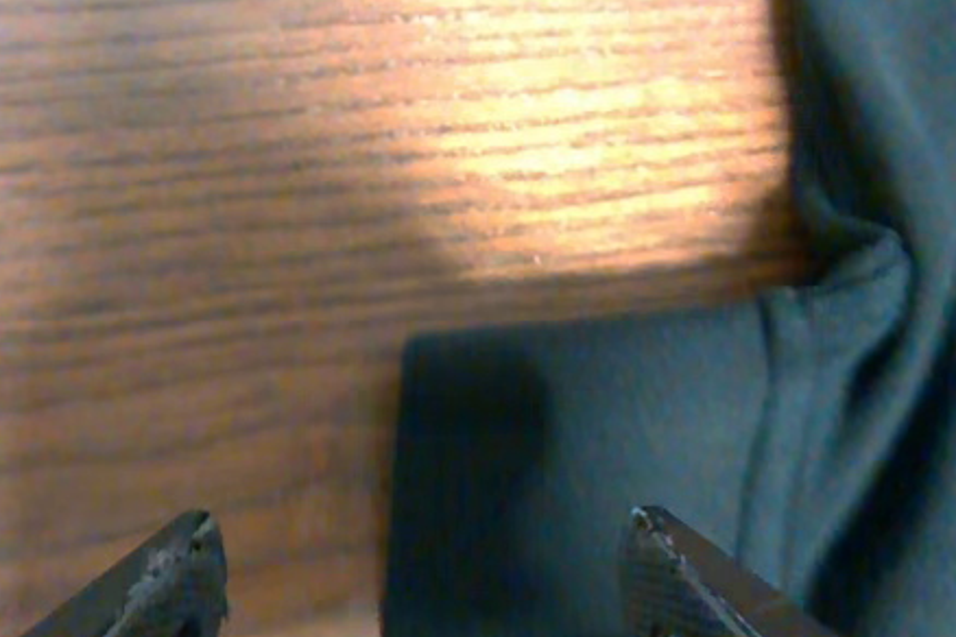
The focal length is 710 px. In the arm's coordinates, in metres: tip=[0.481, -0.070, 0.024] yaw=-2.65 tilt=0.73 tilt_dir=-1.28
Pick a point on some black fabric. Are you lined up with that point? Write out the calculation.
Black fabric: pixel (863, 422)
Spot straight below the gripper: (390, 531)
Error right in the image ~ 0.092 m
Error up in the image ~ 0.020 m
Image right, in the arm's axes = (cos(yaw), sin(yaw)) = (cos(-2.65), sin(-2.65)) = (-0.882, -0.472)
Image up, in the arm's axes = (-sin(yaw), cos(yaw)) = (0.472, -0.882)
Move = error right * image right + error up * image up = 0.092 * (-0.882, -0.472) + 0.020 * (0.472, -0.882) = (-0.072, -0.061) m
New position = tip + move = (0.481, -0.070) + (-0.072, -0.061) = (0.409, -0.131) m
Distance to move = sqrt((-0.072)**2 + (-0.061)**2) = 0.094 m
Lined up (within 0.02 m)? 0.094 >= 0.02, so no
